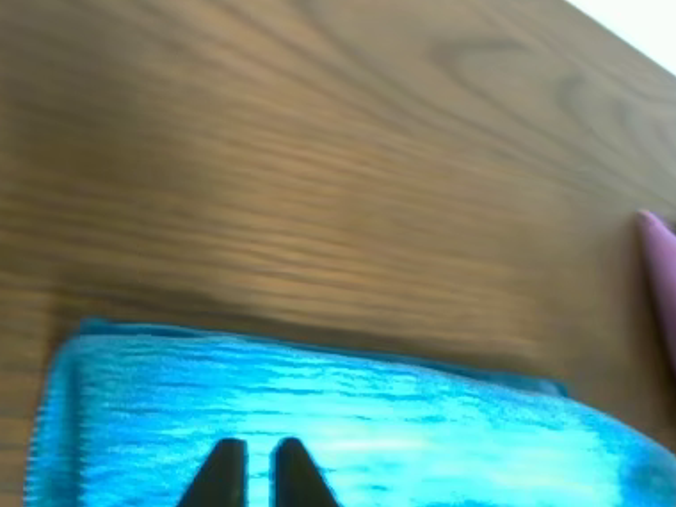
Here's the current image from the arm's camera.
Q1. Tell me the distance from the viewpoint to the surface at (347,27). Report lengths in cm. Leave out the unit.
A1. 28.9

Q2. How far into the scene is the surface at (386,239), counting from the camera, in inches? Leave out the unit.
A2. 11.1

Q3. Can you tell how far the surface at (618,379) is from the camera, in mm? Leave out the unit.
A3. 411

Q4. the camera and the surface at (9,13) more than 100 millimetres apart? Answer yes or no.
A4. Yes

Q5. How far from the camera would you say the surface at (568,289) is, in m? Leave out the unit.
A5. 0.388

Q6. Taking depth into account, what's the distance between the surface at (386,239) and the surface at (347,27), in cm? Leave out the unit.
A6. 10.7

